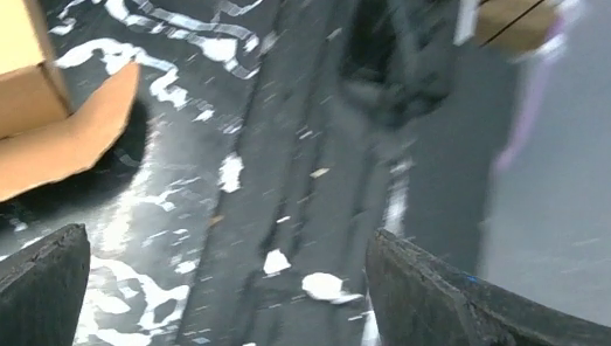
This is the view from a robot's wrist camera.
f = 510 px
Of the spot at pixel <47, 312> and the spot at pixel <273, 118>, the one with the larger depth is the spot at pixel <273, 118>.
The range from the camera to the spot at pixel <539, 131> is 13.4 in.
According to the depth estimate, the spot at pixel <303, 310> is 10.9 in from the camera.
